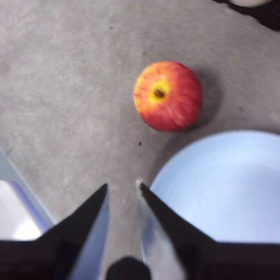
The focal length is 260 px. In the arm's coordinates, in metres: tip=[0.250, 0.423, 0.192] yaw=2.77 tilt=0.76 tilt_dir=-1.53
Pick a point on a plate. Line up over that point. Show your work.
Plate: at (237, 187)
Going straight down, the gripper lands at: (178, 208)
Error right in the picture ≈ 0.061 m
Error up in the picture ≈ 0.020 m
Picture right, in the arm's axes = (cos(yaw), sin(yaw)) = (cos(2.77), sin(2.77)) = (-0.932, 0.363)
Picture up, in the arm's axes = (-sin(yaw), cos(yaw)) = (-0.363, -0.932)
Move = error right × picture right + error up × picture up = 0.061 × (-0.932, 0.363) + 0.020 × (-0.363, -0.932) = (-0.064, 0.004) m
New position = tip + move = (0.250, 0.423) + (-0.064, 0.004) = (0.186, 0.427) m
Length of the move = √((-0.064)² + 0.004²) = 0.064 m
Lined up before the move (within 0.02 m)? 0.064 ≥ 0.02, so no
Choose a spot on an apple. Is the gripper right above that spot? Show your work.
Apple: at (168, 96)
Going straight down, the gripper lands at: (178, 208)
Error right in the picture ≈ 0.006 m (as if seen from straight overhead; perspective puts the point's pixel left of the landing spot)
Error up in the picture ≈ 0.103 m
Picture right, in the arm's axes = (cos(yaw), sin(yaw)) = (cos(2.77), sin(2.77)) = (-0.932, 0.363)
Picture up, in the arm's axes = (-sin(yaw), cos(yaw)) = (-0.363, -0.932)
Move = error right × picture right + error up × picture up = 0.006 × (-0.932, 0.363) + 0.103 × (-0.363, -0.932) = (-0.043, -0.094) m
New position = tip + move = (0.250, 0.423) + (-0.043, -0.094) = (0.207, 0.329) m
Length of the move = √((-0.043)² + (-0.094)²) = 0.103 m
Lined up (within 0.02 m)? 0.103 ≥ 0.02, so no
